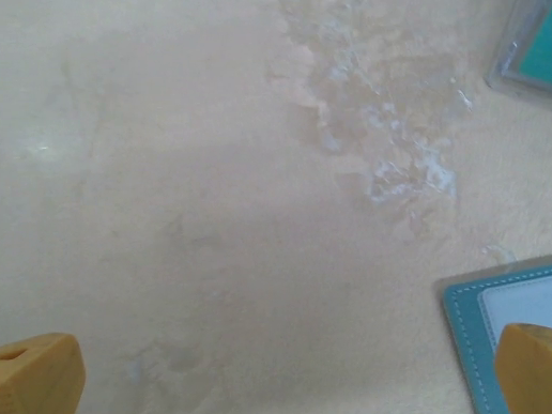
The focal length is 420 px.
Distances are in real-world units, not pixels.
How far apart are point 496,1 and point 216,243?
195 millimetres

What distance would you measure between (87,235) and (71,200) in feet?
0.068

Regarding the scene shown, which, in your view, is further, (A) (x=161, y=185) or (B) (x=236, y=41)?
(B) (x=236, y=41)

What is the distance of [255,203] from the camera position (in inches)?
7.66

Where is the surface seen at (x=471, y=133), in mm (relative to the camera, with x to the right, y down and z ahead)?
(94, -35, 197)

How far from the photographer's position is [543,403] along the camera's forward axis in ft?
0.251

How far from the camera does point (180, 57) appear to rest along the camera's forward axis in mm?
222

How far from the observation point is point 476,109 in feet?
0.656

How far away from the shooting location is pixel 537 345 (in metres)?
0.078

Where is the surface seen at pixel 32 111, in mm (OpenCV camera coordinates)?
(-129, -50, 219)

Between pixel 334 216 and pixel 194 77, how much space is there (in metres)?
0.104

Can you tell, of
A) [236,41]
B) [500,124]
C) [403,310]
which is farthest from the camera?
[236,41]

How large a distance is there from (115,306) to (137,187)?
56mm

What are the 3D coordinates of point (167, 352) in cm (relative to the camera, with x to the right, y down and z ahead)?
(-4.6, 6.1, 17.8)

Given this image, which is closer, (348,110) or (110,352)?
(110,352)

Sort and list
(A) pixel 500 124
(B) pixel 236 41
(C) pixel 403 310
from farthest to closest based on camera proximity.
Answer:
(B) pixel 236 41, (A) pixel 500 124, (C) pixel 403 310

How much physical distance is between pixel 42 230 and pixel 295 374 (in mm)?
135

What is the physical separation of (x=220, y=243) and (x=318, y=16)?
0.438 ft

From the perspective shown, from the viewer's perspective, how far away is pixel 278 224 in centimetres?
19.1

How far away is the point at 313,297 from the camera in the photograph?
180mm

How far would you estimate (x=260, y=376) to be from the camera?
0.173 m

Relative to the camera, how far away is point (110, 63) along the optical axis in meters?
0.224
